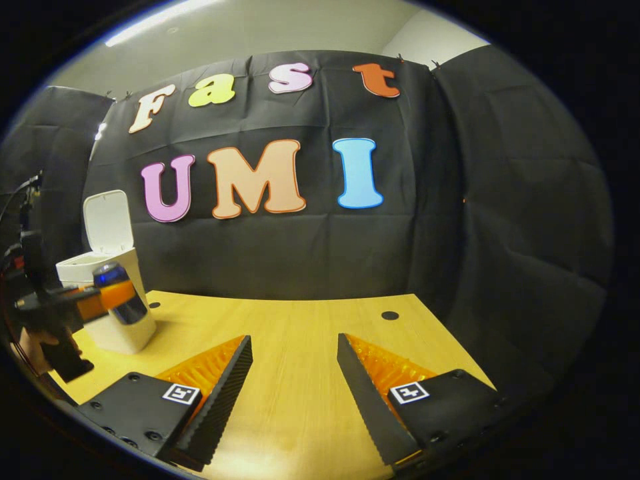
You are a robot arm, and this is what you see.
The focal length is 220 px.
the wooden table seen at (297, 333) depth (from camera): 54.7 centimetres
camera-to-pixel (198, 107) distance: 69.0 centimetres
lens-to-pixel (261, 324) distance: 59.5 centimetres
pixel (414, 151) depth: 74.0 centimetres
